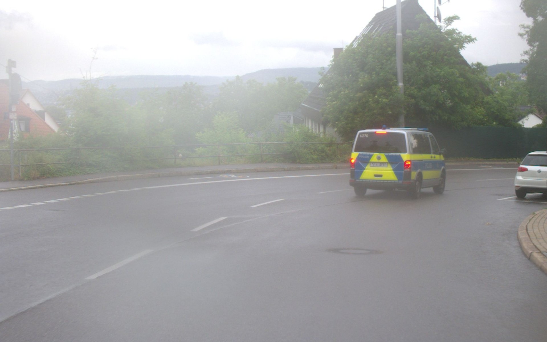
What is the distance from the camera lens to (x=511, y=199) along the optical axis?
100ft

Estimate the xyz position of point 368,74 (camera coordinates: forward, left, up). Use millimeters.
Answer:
(48925, -4838, 4626)

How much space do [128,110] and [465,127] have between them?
900 inches

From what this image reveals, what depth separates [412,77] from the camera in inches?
1862

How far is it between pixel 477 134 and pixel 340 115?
8.62m

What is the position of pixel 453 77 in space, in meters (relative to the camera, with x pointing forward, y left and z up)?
(47.53, -8.87, 4.37)

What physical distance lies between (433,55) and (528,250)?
3445 cm

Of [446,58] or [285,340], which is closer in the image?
[285,340]

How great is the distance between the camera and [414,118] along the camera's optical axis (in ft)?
157

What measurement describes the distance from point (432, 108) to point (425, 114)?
1139 millimetres

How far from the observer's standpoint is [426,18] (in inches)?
2132

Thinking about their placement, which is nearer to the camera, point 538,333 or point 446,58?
point 538,333

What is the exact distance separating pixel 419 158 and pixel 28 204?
35.0ft

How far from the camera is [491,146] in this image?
171 ft

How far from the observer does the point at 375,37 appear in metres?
51.6

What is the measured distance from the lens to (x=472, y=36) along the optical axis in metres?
50.5

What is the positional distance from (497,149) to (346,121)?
10.3 m

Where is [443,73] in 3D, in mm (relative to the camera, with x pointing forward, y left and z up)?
(48172, -8496, 4582)

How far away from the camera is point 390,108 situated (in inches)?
1814

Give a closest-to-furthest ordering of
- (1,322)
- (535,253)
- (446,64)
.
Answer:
1. (1,322)
2. (535,253)
3. (446,64)

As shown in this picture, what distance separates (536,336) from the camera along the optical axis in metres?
8.30

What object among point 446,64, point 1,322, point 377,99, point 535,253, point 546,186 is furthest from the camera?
point 446,64

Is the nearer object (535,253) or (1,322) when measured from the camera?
(1,322)
